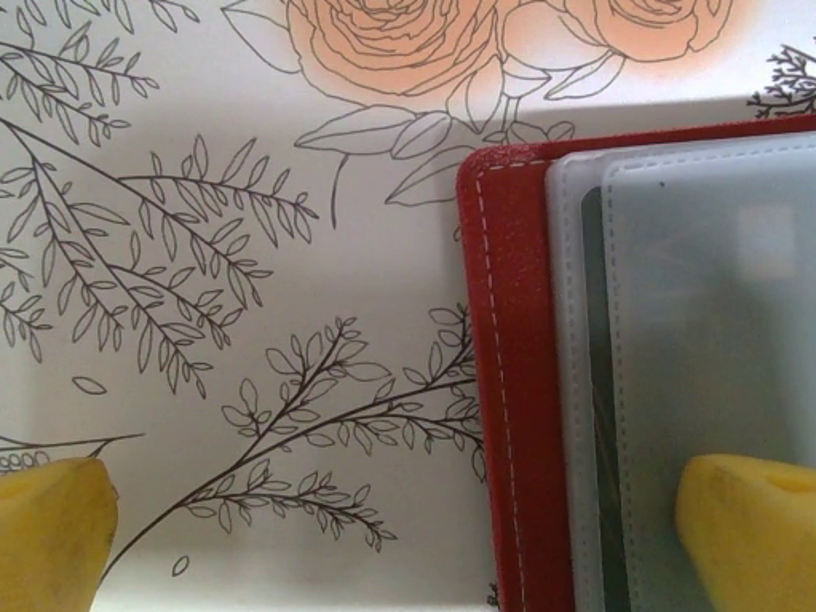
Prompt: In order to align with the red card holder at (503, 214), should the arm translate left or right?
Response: Right

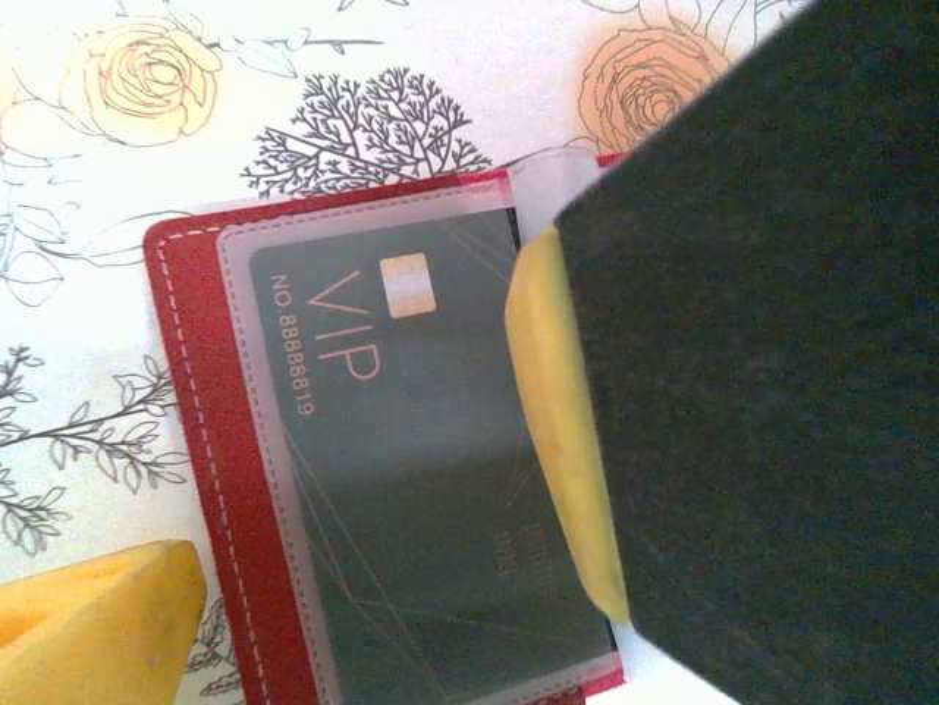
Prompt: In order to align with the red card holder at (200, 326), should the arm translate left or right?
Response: Left

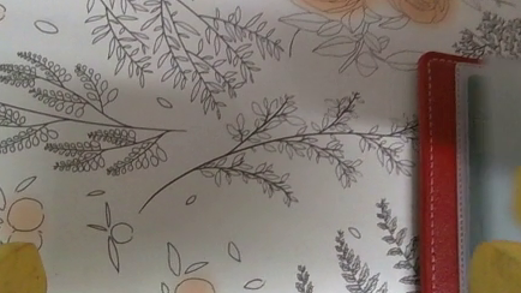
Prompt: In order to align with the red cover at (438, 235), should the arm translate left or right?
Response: Right

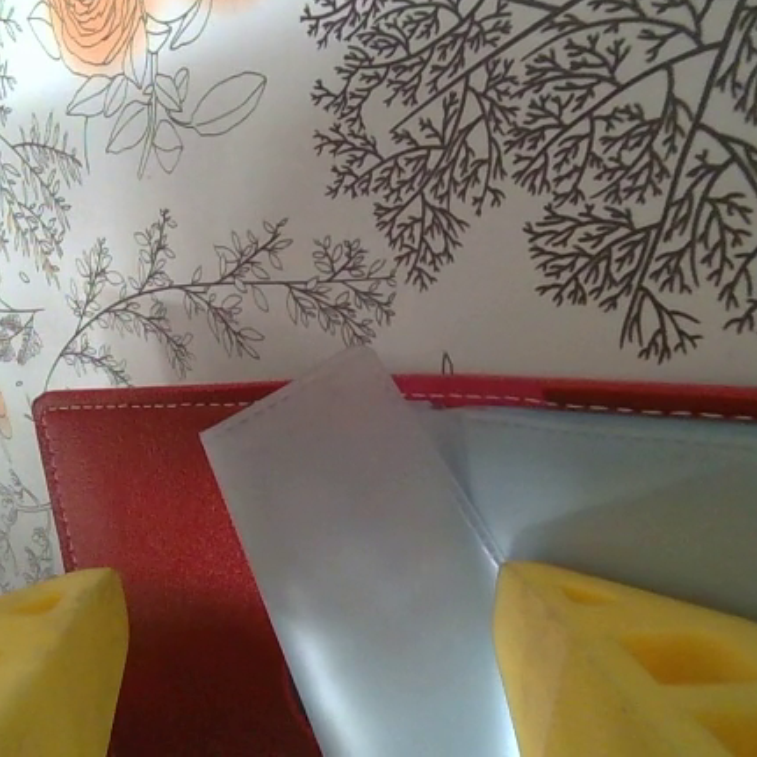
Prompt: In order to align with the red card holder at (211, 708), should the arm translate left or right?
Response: Left

